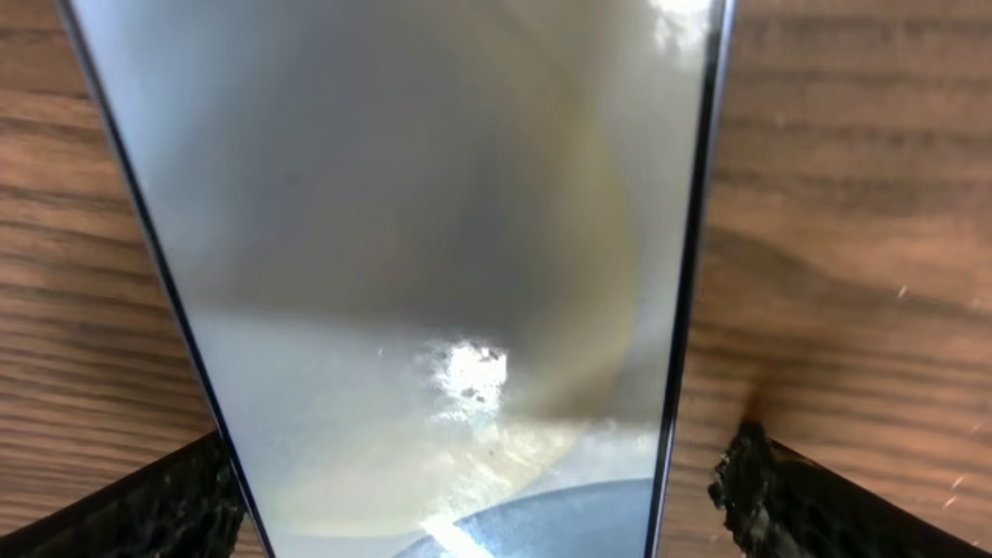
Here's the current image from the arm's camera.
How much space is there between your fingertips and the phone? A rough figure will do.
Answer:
~6 cm.
